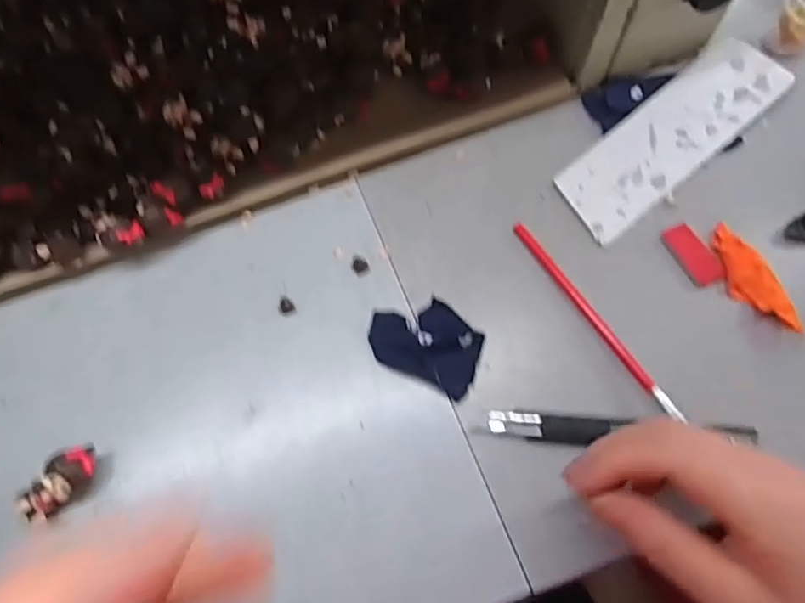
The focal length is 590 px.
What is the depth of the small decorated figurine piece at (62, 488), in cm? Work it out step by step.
Opposite edges: (95, 448), (25, 519)
Actual size ~ 5.5 cm
Size in the image = sqrt((95 - 25)**2 + (519 - 448)**2) = 100 px
Depth = focal length * actual size / size in the image = 590 * 5.5 / 100 = 32.5 cm
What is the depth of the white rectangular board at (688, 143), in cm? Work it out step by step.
Opposite edges: (578, 218), (769, 57)
Actual size ~ 16.7 cm
Size in the image = sqrt((769 - 578)**2 + (218 - 57)**2) = 250 px
Depth = focal length * actual size / size in the image = 590 * 16.7 / 250 = 39.4 cm
